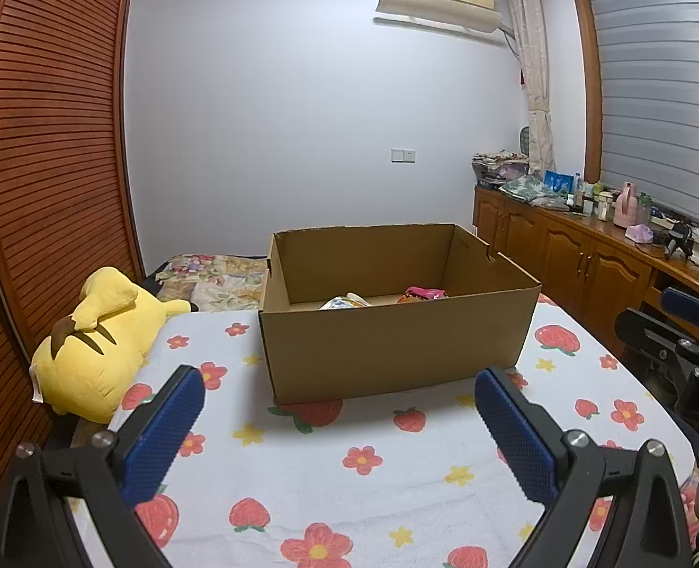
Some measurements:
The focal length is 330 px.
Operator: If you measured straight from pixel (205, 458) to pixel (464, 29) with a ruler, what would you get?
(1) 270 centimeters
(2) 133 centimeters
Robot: (1)
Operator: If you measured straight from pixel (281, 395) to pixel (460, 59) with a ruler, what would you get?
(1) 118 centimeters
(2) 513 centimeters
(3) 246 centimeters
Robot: (3)
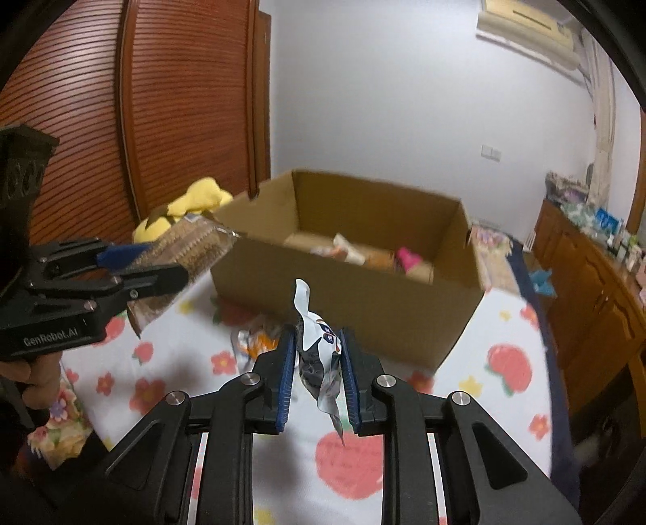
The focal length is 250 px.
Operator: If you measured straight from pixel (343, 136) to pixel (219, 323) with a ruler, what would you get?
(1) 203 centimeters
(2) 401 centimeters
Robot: (1)
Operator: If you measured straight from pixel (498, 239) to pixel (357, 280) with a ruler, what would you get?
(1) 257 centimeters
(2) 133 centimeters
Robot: (2)
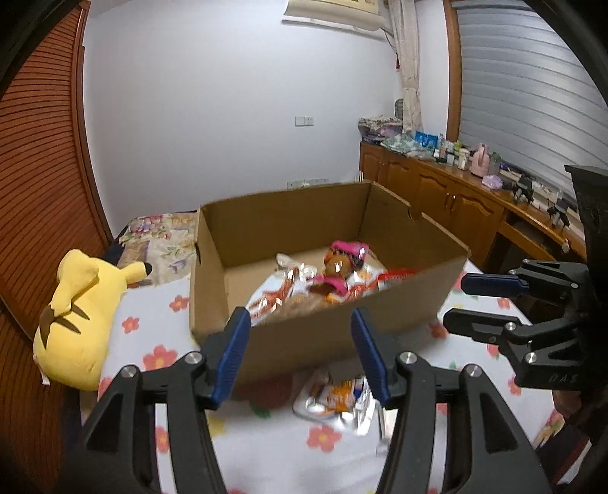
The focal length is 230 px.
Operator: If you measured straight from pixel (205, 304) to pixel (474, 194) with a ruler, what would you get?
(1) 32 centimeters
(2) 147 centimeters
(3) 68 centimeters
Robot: (2)
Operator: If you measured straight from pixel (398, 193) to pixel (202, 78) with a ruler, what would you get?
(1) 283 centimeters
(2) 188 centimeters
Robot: (2)
